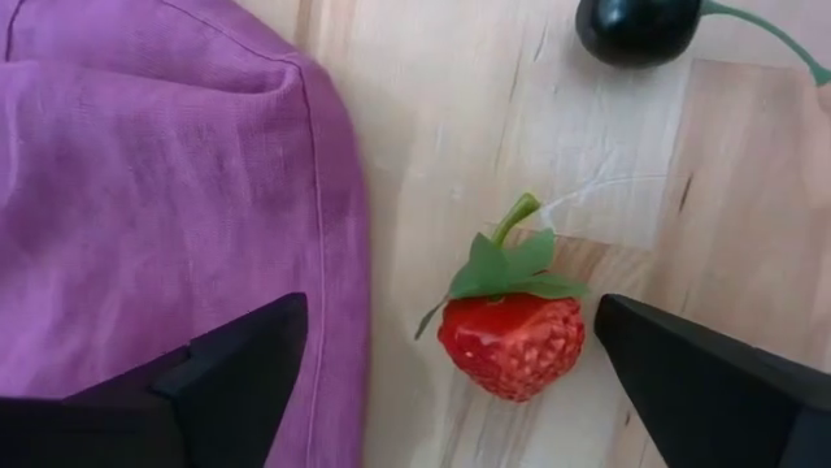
[request] Pushing a blind up over this picture from the bottom, which disappears first: the strawberry located at 509,337 or the dark round fruit located at 639,30?
[reply] The strawberry
[request] If the strawberry located at 509,337 were stacked directly on top of the dark round fruit located at 639,30, which way would the strawberry located at 509,337 have to shift sideways in the image: left or right?
[reply] Right
[request] Swinging the camera left or right: which one points it more away from the purple cloth located at 144,195?
[reply] Right
[request] After the wrist spins the camera half a turn around its viewing axis, where would the dark round fruit located at 639,30 be relative to the strawberry located at 509,337: right or left?
[reply] Left
